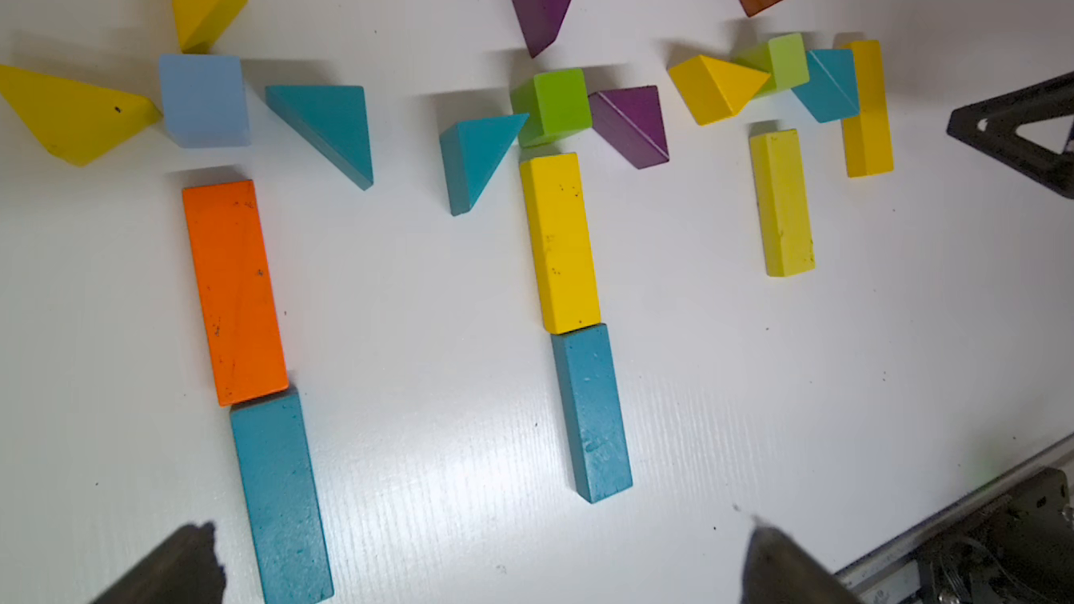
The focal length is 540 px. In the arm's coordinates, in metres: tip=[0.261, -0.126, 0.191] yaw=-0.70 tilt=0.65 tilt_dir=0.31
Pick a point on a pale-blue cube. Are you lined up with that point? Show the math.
Pale-blue cube: at (203, 100)
Going straight down, the gripper lands at: (344, 386)
Gap right in the picture ≈ -0.062 m
Gap up in the picture ≈ 0.115 m
Picture right, in the arm's axes = (cos(yaw), sin(yaw)) = (cos(-0.70), sin(-0.70)) = (0.765, -0.644)
Picture up, in the arm's axes = (-sin(yaw), cos(yaw)) = (0.644, 0.765)
Move = gap right * picture right + gap up * picture up = -0.062 * (0.765, -0.644) + 0.115 * (0.644, 0.765) = (0.027, 0.128) m
Target = tip + move = (0.261, -0.126) + (0.027, 0.128) = (0.288, 0.002) m
Length of the move = sqrt(0.027^2 + 0.128^2) = 0.131 m
Lined up (within 0.02 m)? 0.131 >= 0.02, so no
